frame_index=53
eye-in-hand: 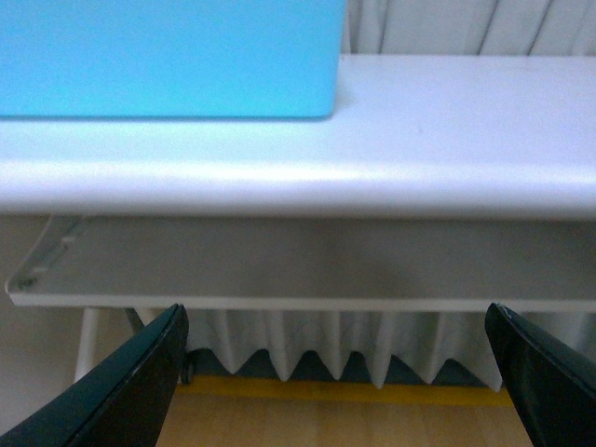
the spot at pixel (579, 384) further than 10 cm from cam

no

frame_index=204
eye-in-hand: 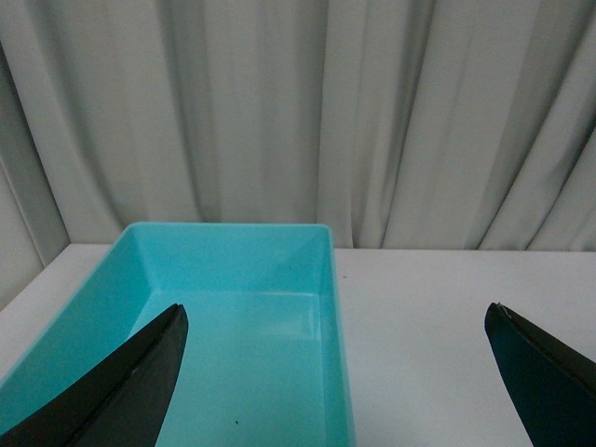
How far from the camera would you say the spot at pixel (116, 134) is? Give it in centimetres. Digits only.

48.6

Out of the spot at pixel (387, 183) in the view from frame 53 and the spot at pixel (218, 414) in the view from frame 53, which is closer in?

spot at pixel (387, 183) in the view from frame 53

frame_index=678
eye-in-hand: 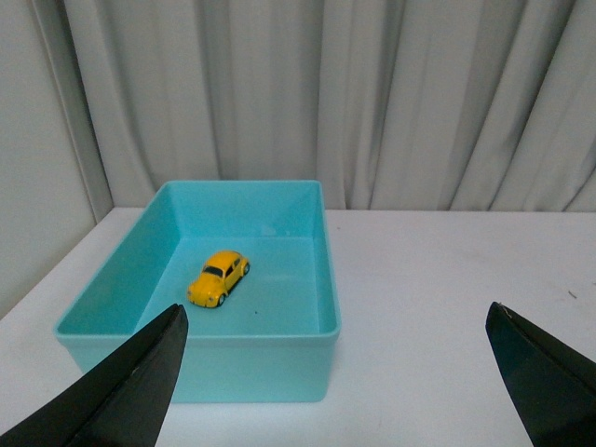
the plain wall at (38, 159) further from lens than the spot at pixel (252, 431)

yes

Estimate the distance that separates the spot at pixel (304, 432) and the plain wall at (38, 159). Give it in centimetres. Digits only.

49.7

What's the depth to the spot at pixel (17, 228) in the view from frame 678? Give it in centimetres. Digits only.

48.8

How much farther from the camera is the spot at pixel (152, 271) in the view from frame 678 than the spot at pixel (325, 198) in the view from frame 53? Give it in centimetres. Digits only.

29.4

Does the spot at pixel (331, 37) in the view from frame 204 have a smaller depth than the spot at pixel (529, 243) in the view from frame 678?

yes

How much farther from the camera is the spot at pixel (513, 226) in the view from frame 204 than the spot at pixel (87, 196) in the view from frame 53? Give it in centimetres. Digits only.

38.0

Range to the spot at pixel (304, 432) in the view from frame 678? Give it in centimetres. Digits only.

33.5

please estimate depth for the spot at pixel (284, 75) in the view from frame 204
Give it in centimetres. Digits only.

44.0

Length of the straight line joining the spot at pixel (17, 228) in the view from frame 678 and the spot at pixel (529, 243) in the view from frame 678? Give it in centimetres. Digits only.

78.5

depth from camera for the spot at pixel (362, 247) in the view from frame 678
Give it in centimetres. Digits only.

61.6

